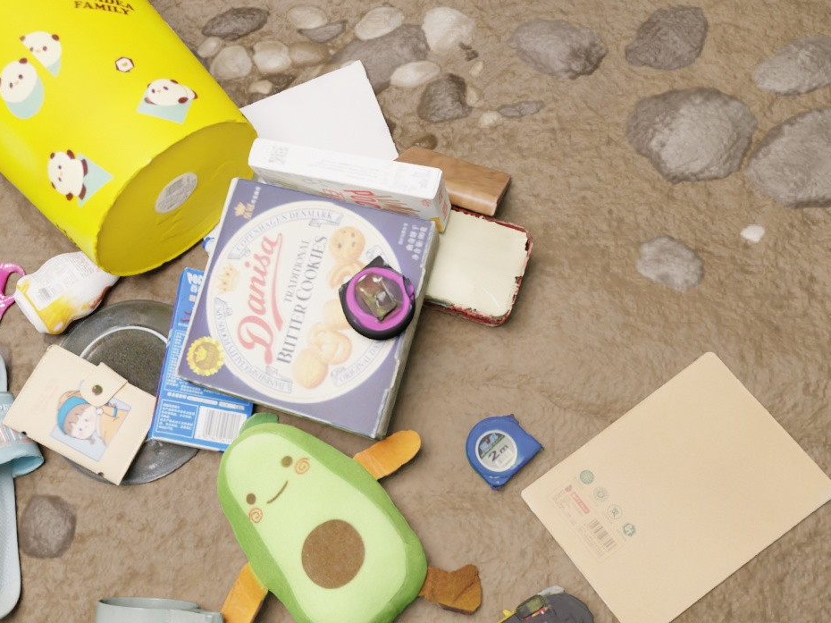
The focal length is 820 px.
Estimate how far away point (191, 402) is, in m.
0.730
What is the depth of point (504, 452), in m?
0.690
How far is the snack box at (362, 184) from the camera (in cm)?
67.8
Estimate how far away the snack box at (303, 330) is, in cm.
68.6
